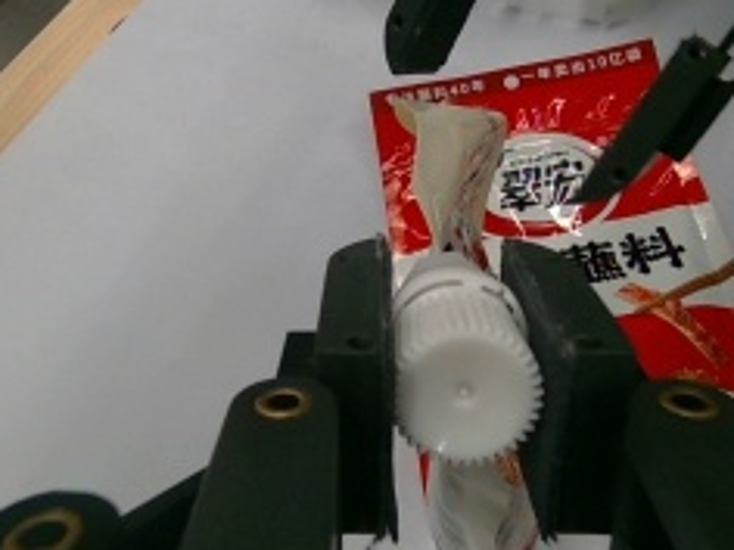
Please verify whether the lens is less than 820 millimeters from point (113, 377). Yes.
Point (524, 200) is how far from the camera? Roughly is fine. Point (524, 200) sits about 341 millimeters away.
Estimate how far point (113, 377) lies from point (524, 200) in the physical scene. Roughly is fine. About 223 millimeters.
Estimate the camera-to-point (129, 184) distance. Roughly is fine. It's about 399 millimeters away.
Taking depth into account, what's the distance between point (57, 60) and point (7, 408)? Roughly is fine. approx 289 millimeters
